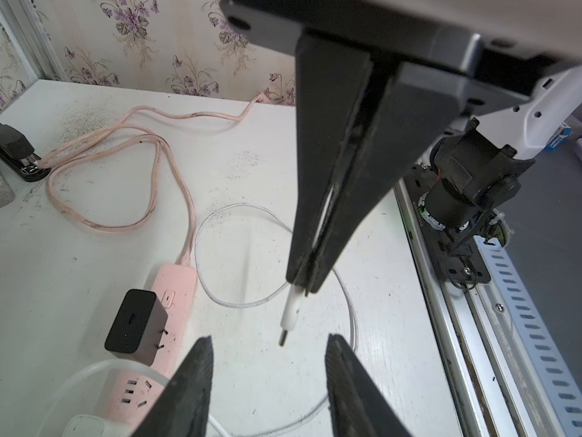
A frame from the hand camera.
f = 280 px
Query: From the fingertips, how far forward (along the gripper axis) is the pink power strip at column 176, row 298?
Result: ~16 centimetres
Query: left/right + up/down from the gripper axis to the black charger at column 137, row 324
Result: left: 11 centimetres and down: 11 centimetres
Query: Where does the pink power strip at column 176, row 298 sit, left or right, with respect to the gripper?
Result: left
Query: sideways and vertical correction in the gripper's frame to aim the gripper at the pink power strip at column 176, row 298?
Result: left: 10 centimetres and down: 15 centimetres
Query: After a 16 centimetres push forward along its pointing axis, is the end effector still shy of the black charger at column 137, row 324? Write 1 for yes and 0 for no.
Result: 0
